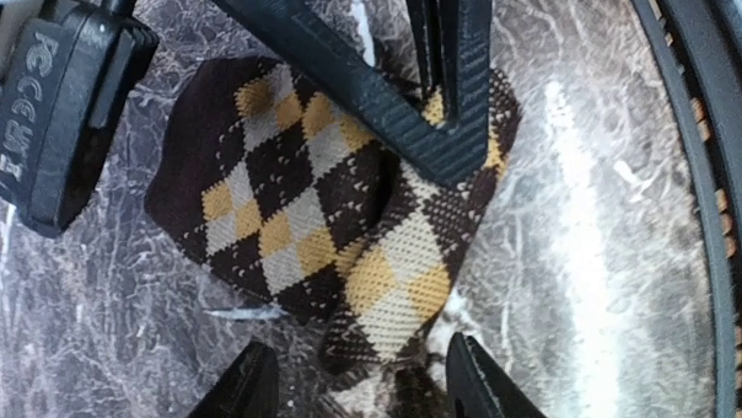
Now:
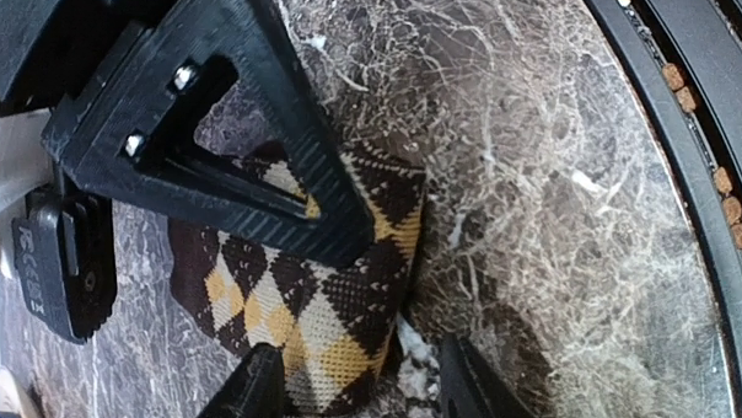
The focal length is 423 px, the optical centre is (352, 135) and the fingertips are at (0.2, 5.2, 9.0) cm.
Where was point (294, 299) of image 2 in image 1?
[339, 223]
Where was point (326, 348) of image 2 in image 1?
[417, 275]
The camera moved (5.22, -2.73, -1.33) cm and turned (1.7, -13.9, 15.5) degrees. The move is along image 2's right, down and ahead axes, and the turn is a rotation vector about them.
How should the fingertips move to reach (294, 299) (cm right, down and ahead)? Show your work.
Same point in image 1: (339, 223)
Lens distortion: small
With the camera's turn undone = (339, 223) rotated by (-1.7, 13.9, -15.5) degrees = (469, 225)
Shift in x = 469 - 294 = 175 px
Pixels from centre = 469 - 352 = 117 px
Depth = (focal length * move right - pixels from centre * move ahead) / shift = (423 * 5.22 - 117 * (-1.33)) / 175 = (2208.06 - (-155.61)) / 175 = 2363.67 / 175 = 13.5 cm
Right of the camera: about -2.0 cm
Down from the camera: about 5.5 cm
Offset = (right, down, depth) - fingertips = (-2.0, 5.5, 13.5) - (0.2, 5.2, 9.0) = (-2.2, 0.3, 4.5) cm
Would the fingertips close on that exact spot? no
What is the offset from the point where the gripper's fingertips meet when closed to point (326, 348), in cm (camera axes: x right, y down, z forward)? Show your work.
Same point in image 1: (417, 275)
Lens distortion: significant, but it mostly cancels in the depth
With the camera's turn undone = (417, 275) rotated by (-1.7, 13.9, -15.5) degrees = (570, 262)
Shift in x = 570 - 326 = 244 px
Pixels from centre = 570 - 352 = 218 px
Depth = (focal length * move right - pixels from centre * move ahead) / shift = (423 * 5.22 - 218 * (-1.33)) / 244 = (2208.06 - (-289.94)) / 244 = 2498 / 244 = 10.2 cm
Right of the camera: about -0.7 cm
Down from the camera: about 5.6 cm
Offset = (right, down, depth) - fingertips = (-0.7, 5.6, 10.2) - (0.2, 5.2, 9.0) = (-0.9, 0.4, 1.2) cm
Would the fingertips close on that exact spot? maybe
